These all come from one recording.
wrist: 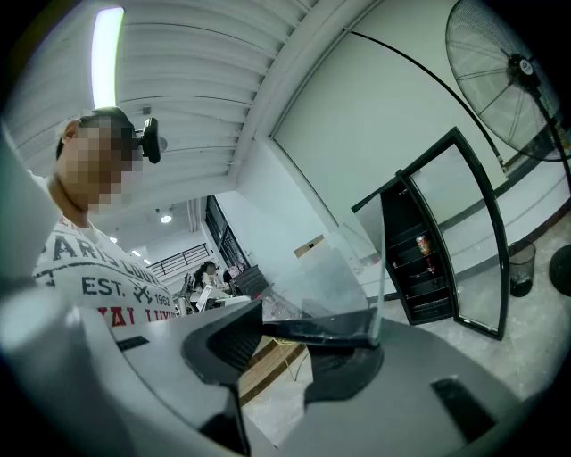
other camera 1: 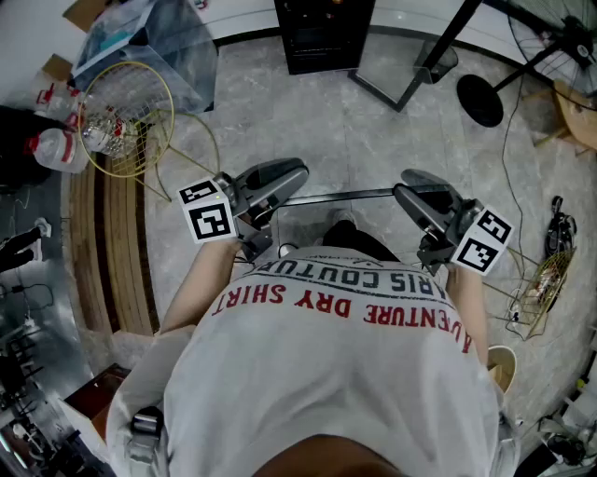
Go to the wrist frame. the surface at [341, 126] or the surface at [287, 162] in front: The surface at [341, 126].
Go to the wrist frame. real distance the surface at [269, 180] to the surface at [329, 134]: 37 in.
